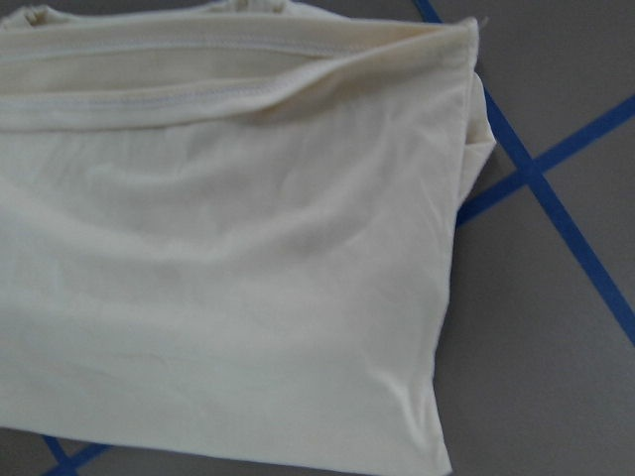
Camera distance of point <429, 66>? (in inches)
10.4

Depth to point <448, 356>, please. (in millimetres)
287

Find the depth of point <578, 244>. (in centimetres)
26.4

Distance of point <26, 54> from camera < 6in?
No.

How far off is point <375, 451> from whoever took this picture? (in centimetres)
28.4

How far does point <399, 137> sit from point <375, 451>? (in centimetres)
19.3

